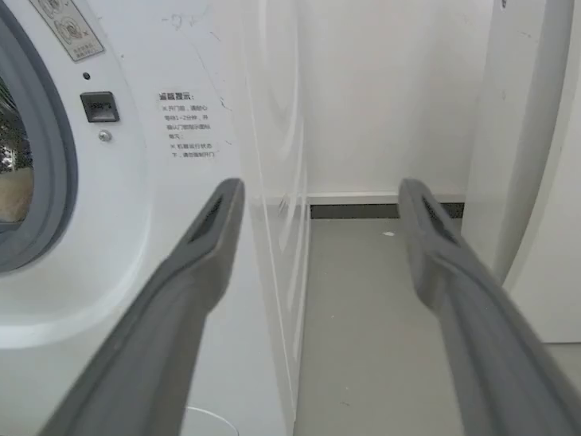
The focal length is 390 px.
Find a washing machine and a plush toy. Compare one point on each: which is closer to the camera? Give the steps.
Washing machine: pixel (72, 9), depth ≈ 24.2 cm
Plush toy: pixel (9, 186), depth ≈ 40.4 cm
Compare the depths: 24.2 < 40.4
Closer: washing machine
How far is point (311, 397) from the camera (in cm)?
57.0
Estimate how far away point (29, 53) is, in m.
0.26
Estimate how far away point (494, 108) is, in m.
0.54
